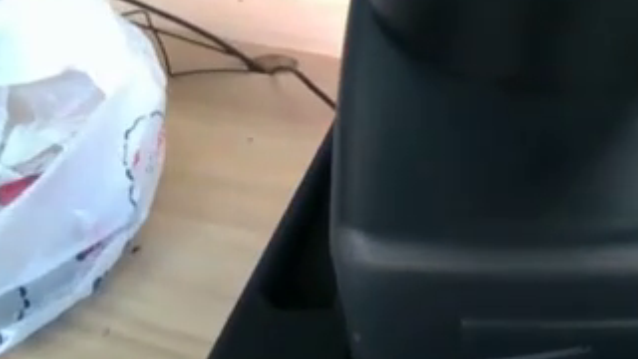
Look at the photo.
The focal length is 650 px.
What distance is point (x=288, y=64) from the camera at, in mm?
About 636 mm.
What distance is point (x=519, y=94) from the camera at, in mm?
About 59 mm.
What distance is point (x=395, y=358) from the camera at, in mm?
About 63 mm.
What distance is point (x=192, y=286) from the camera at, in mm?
About 389 mm.
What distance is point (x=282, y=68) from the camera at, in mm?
About 632 mm.
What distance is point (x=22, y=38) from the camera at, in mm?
About 521 mm.
